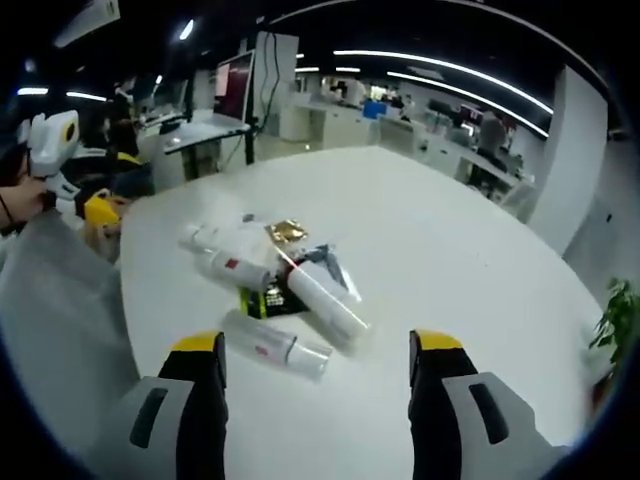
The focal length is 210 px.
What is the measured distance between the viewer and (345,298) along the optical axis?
0.818ft

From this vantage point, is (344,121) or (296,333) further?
(344,121)

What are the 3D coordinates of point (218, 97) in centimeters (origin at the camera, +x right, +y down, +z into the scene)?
(-38.2, -55.8, 62.3)

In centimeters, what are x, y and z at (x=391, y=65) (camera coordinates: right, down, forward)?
(185.5, -433.2, 365.3)

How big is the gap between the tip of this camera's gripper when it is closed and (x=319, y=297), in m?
0.12

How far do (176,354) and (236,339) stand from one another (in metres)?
0.17

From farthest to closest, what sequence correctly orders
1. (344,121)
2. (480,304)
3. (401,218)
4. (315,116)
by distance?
(315,116)
(344,121)
(401,218)
(480,304)

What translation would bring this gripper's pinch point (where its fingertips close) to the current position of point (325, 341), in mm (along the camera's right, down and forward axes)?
(0, 66, 107)

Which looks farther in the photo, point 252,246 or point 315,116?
point 315,116

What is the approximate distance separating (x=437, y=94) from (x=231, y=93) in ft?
17.54

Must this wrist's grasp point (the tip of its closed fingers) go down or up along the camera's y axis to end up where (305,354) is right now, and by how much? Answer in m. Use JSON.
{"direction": "down", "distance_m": 0.070}

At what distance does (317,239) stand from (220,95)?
27.57 inches

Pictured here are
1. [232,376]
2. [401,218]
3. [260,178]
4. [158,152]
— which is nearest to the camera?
[232,376]

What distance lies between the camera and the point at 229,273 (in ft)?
0.88

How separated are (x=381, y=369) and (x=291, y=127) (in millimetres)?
3709

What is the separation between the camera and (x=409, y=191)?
608 millimetres

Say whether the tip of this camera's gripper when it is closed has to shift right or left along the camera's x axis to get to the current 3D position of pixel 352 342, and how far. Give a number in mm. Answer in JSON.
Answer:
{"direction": "right", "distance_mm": 33}

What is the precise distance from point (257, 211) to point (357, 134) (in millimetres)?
2507

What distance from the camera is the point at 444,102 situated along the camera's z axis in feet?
11.70

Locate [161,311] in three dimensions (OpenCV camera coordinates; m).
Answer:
(-0.217, 0.099, 0.227)

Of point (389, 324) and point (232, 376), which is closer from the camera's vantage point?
point (232, 376)

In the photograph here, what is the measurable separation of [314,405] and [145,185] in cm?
191.0

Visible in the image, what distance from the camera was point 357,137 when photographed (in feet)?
8.16

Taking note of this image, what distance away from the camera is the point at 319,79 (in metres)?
4.21

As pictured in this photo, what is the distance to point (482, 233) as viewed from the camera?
477mm

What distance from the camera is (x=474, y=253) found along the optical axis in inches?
15.71

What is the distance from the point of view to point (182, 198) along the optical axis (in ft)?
1.51
